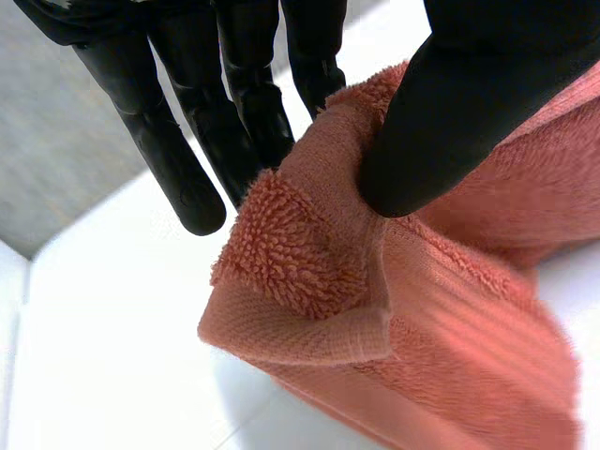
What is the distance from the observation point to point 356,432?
217 mm

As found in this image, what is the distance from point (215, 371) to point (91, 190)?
0.531 m

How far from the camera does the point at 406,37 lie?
0.600 m

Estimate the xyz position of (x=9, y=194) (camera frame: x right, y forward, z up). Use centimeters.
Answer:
(-48.5, 60.7, 5.6)

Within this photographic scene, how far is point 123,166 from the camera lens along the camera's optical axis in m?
0.676

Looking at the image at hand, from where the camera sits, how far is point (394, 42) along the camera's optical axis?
611mm

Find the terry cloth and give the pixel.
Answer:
(309,263)

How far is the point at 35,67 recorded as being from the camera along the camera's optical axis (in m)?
0.544

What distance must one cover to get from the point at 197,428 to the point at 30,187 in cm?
56.6

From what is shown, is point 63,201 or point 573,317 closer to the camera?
point 573,317

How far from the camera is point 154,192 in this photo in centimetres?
59.7

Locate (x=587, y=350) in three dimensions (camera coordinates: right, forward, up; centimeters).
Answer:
(15.3, 19.5, -6.5)

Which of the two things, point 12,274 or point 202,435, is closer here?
point 202,435

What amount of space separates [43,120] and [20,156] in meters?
0.071

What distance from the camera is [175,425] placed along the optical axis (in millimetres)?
273

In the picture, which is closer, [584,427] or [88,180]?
[584,427]

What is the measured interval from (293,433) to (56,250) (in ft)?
1.847

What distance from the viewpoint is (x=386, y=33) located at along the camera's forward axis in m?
0.661
